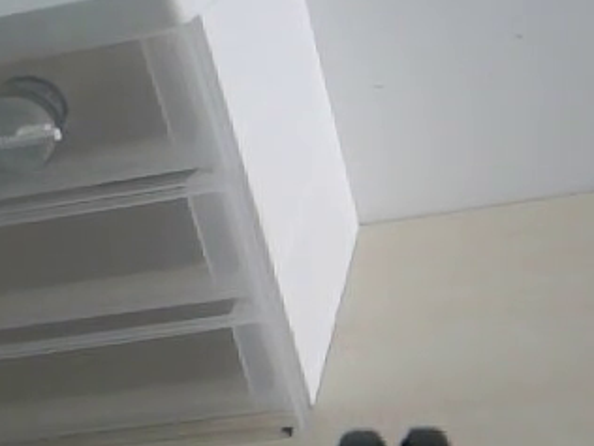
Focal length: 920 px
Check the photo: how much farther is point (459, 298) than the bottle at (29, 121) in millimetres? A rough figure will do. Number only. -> 124
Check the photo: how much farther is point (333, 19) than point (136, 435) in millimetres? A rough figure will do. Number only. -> 114
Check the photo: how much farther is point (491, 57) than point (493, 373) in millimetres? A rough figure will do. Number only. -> 145
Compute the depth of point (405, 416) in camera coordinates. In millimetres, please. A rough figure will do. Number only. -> 486
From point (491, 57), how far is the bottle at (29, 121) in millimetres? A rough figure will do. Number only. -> 327
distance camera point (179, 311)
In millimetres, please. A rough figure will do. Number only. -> 488
